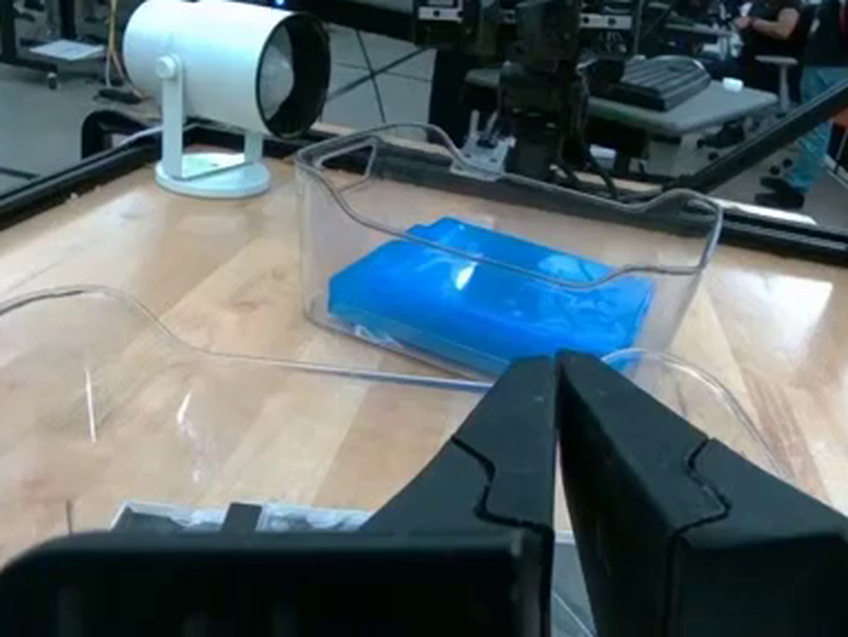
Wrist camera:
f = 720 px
Compute the lateral displacement of the blue case near [467, 311] from the center of the fingertips. [inches]
left 0.8
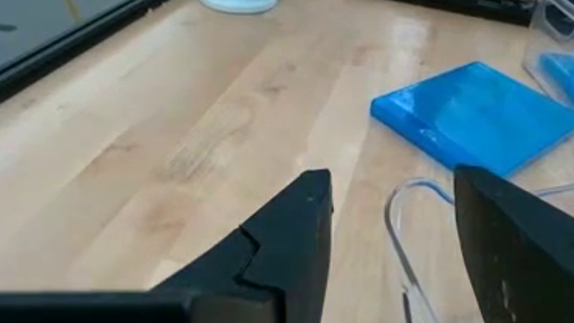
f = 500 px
Compute the lateral displacement of the blue case near [469, 115] from the center of the fingertips. [inches]
right 4.2
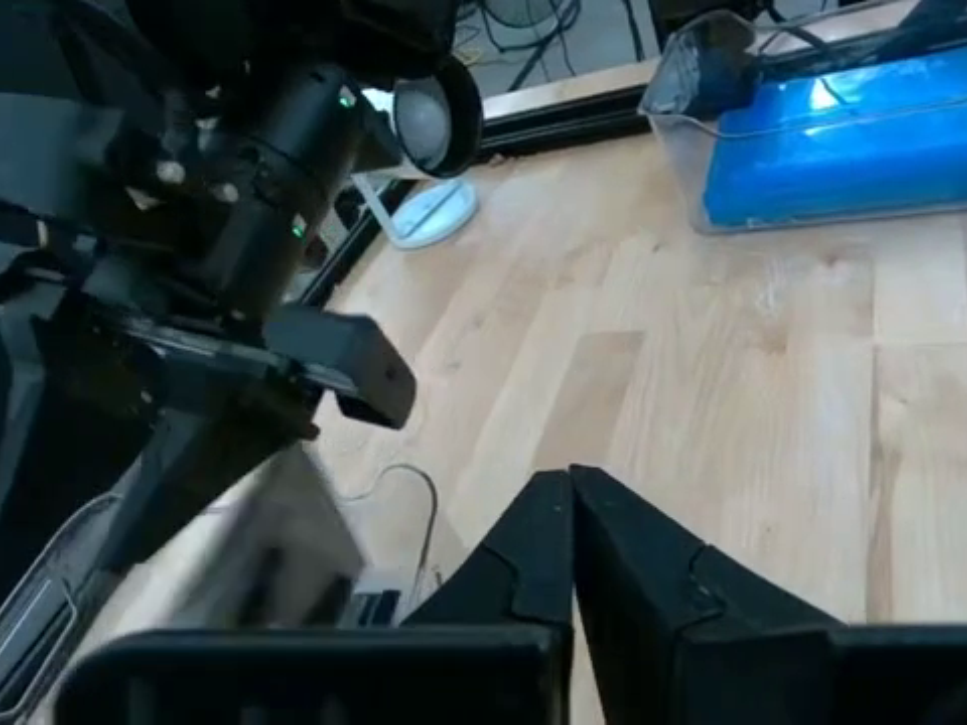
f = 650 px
Compute the lateral displacement of the blue case near [820, 164] from the center of the fingertips. [inches]
right 8.3
